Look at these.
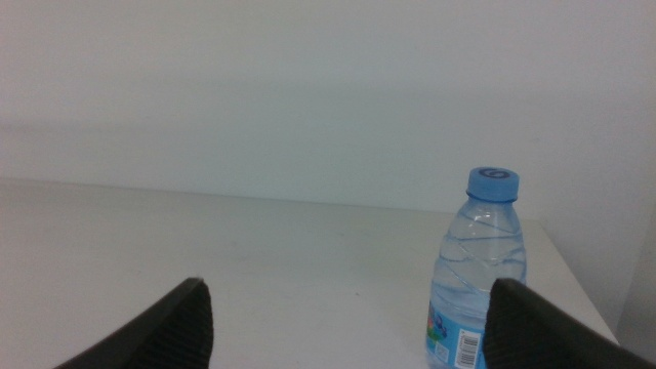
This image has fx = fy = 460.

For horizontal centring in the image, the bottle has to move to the left.
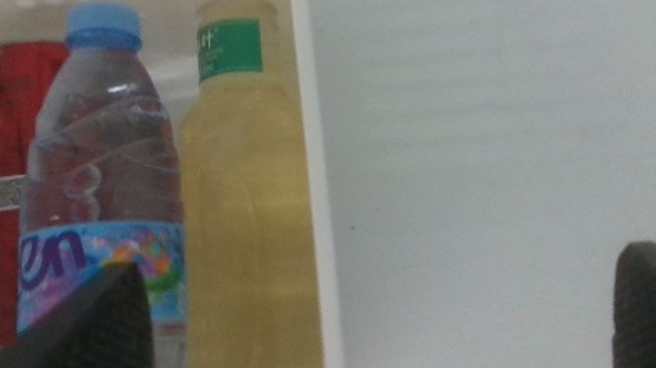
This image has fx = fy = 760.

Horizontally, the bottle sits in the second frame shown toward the left.
